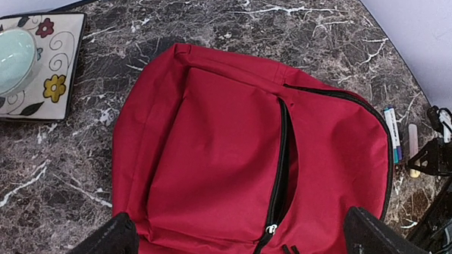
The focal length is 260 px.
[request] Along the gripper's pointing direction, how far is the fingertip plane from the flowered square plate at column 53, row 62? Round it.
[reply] About 0.28 meters.
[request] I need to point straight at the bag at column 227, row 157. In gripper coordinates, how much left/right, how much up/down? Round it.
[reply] Left: 0.01 meters, then down: 0.12 meters.
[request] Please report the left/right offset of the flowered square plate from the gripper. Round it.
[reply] Left: 0.31 meters.
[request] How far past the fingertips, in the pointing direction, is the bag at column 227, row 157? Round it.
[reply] About 0.20 meters.
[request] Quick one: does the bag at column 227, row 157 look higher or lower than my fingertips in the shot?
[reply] Higher.
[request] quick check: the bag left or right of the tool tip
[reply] Left.
